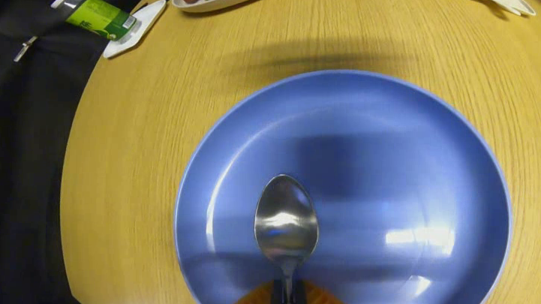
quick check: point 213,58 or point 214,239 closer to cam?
Point 214,239.
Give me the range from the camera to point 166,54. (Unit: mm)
275 mm.
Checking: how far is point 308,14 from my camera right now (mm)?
208 mm.
